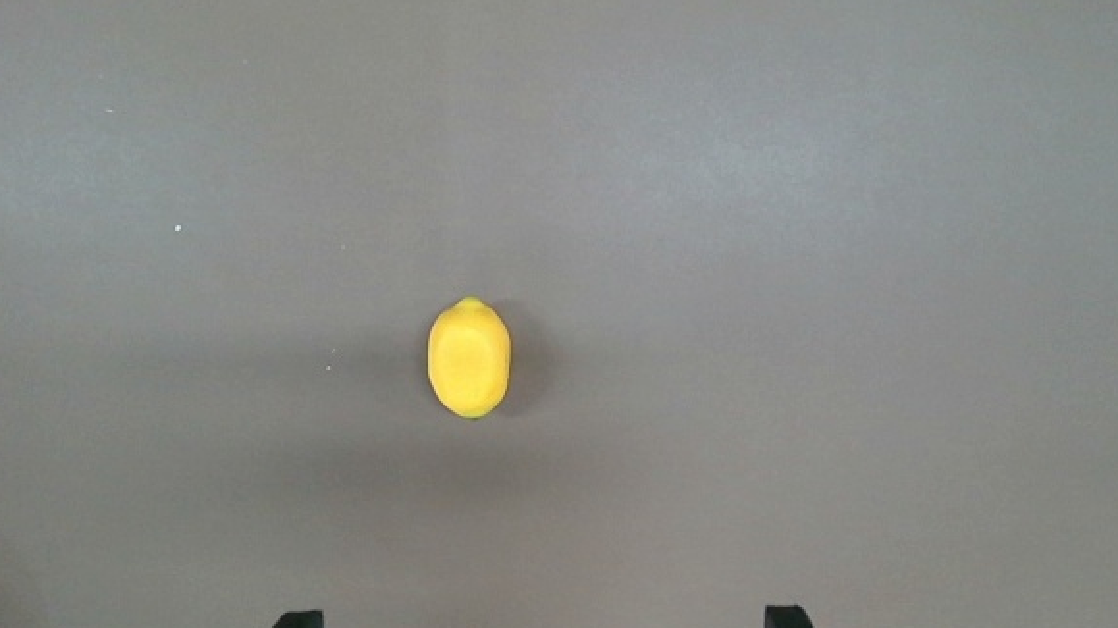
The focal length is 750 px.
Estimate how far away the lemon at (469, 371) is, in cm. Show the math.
True span ≈ 9.0 cm
Edges: (469, 297), (469, 418)
Span in pixels = 418 − 297 = 121 px
Distance = focal length × true span / span in pixels = 750 × 9.0 / 121 = 55.8 cm
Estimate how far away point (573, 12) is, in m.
0.56
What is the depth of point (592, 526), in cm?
61.7
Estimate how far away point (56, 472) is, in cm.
62.0
